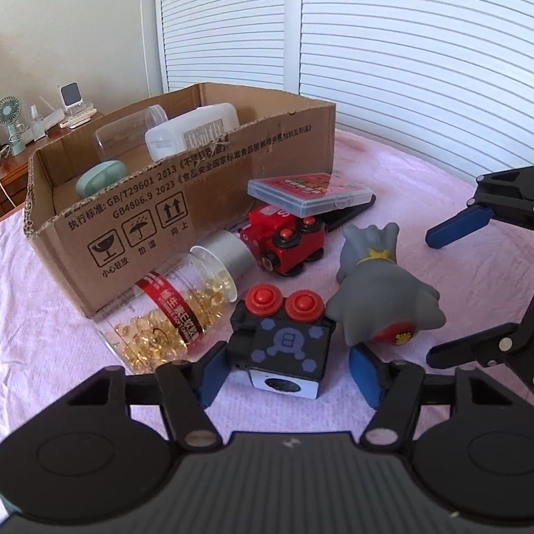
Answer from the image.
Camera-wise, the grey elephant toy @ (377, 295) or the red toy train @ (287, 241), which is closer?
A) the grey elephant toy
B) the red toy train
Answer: A
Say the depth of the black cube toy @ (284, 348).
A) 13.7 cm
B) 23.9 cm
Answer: A
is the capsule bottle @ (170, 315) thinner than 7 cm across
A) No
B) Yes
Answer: B
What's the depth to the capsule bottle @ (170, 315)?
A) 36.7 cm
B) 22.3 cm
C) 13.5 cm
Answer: C
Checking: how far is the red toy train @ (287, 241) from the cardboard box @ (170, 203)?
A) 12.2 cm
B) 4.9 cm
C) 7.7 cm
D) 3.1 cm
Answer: C
